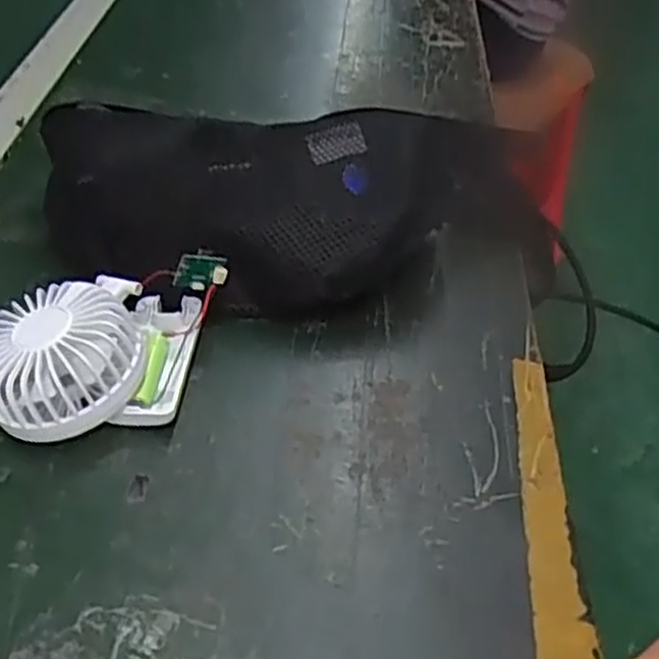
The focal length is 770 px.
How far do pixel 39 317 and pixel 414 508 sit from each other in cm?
22.0

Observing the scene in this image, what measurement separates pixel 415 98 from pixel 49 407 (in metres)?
0.478

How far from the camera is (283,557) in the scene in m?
0.371

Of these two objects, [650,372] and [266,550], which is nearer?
[266,550]

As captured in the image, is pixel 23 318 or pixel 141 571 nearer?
pixel 141 571

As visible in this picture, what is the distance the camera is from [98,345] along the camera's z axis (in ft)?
1.284

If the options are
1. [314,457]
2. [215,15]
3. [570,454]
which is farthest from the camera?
[570,454]

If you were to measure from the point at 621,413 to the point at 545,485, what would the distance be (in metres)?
1.014

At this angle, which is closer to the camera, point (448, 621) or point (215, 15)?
point (448, 621)

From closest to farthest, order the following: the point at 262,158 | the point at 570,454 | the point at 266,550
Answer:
the point at 266,550 < the point at 262,158 < the point at 570,454

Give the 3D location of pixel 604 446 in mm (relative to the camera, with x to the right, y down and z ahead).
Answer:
(460, 196, 1314)

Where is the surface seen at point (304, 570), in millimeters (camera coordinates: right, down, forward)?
(-12, 115, 369)

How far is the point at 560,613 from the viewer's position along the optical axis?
0.357 m

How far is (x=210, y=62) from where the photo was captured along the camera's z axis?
83.3 cm

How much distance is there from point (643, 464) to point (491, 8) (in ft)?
2.548

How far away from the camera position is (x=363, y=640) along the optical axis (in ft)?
1.131

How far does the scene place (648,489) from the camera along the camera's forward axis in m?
1.293

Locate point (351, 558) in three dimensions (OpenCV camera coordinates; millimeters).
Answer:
(11, 110, 373)

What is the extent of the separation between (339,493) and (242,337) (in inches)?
5.05

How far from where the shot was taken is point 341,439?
42.2cm

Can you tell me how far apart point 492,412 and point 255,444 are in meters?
0.134

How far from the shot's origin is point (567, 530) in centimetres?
38.6

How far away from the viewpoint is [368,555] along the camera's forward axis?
0.375m
